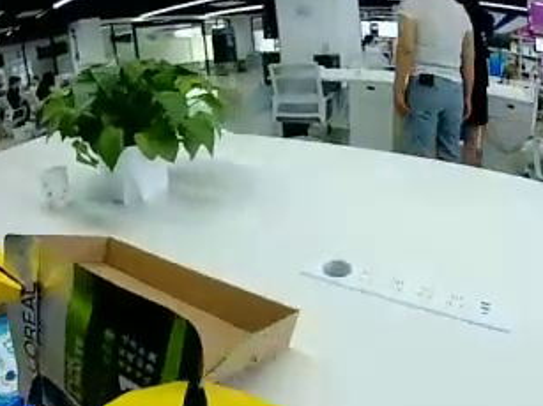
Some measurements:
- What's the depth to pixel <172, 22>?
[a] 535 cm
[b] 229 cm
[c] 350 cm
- a
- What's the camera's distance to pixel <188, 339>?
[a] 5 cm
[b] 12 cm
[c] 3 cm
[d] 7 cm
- b
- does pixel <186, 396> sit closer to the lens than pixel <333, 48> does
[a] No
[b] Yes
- b
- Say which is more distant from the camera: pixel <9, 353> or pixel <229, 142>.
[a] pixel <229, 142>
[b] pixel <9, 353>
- a
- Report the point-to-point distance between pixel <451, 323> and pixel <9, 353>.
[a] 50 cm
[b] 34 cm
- a
